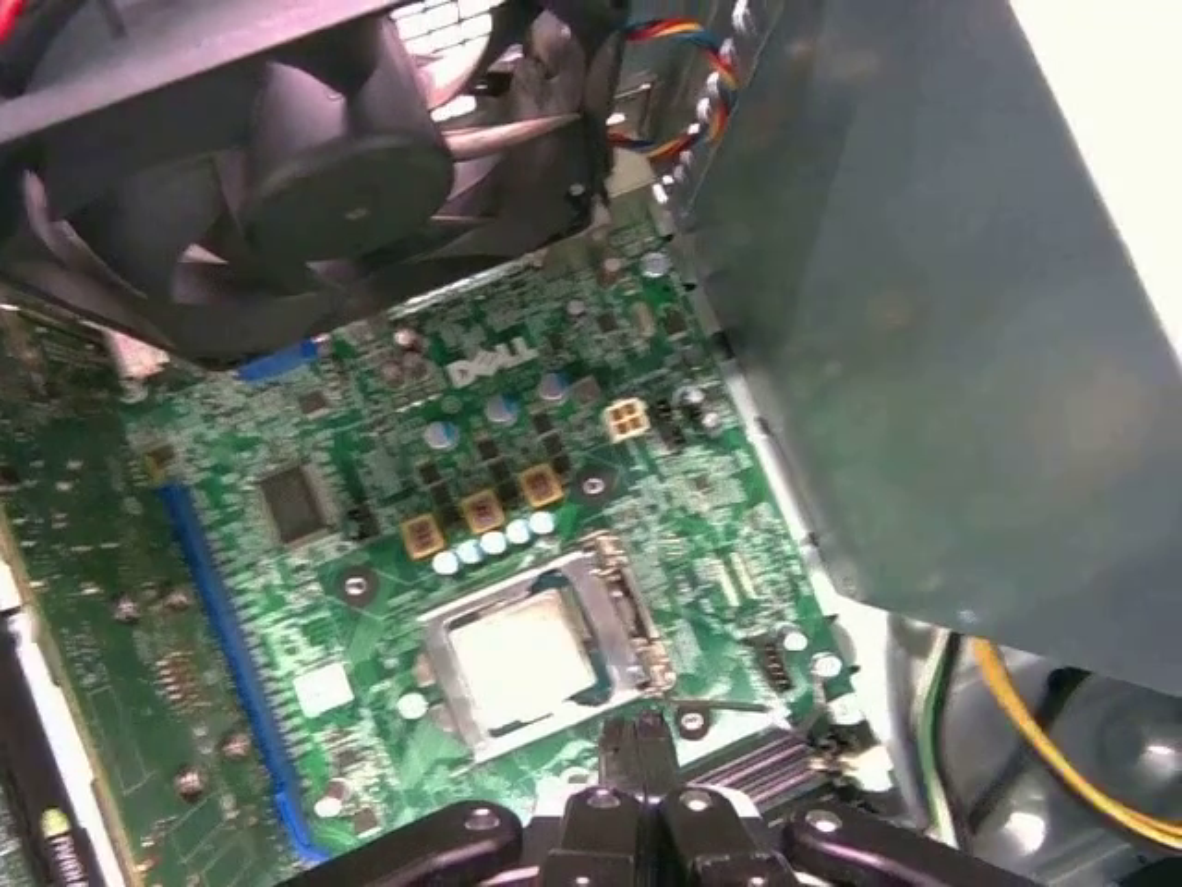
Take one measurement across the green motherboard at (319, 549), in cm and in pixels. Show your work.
Real span ≈ 17.9 cm
Edge pixels: (43, 625), (745, 434)
Span in the image = √((745 - 43)² + (625 - 434)²) = 728 px
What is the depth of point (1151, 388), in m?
0.090
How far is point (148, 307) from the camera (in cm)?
13.5
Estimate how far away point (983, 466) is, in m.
0.130
